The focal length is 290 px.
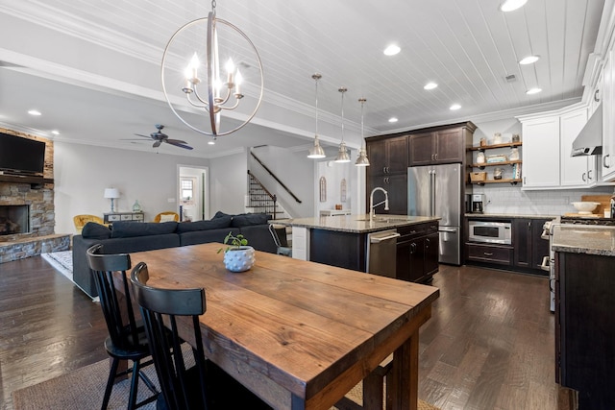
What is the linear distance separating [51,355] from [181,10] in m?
2.80

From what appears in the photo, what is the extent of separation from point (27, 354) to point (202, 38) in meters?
2.93

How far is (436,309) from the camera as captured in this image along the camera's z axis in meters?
3.08

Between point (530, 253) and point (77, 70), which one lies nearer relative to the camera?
point (77, 70)

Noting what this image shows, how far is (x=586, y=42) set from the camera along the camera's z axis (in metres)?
2.80

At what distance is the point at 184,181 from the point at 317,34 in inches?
397

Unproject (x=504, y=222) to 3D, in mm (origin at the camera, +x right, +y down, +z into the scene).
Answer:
(3079, 271, 4602)

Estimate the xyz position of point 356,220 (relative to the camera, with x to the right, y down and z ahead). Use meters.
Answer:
(0.64, 0.20, 3.78)

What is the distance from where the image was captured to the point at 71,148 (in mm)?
6996

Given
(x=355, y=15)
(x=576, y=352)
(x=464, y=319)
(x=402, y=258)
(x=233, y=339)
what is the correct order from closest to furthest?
(x=233, y=339) → (x=576, y=352) → (x=355, y=15) → (x=464, y=319) → (x=402, y=258)

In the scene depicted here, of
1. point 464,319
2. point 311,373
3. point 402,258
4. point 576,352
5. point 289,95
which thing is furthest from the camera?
point 289,95

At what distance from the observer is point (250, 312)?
0.99 metres

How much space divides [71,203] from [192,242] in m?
5.08

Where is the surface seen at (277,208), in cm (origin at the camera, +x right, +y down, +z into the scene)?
(-89, 11, 860)

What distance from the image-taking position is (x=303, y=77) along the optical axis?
351cm

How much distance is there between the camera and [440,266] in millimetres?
4980

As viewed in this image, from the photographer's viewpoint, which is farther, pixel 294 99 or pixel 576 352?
pixel 294 99

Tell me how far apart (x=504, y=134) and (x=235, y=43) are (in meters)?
4.71

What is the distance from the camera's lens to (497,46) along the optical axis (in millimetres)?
2881

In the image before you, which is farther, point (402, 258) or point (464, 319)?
point (402, 258)

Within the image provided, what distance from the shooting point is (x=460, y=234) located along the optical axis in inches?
194

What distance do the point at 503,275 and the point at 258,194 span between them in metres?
6.08

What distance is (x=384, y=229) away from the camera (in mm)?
3158
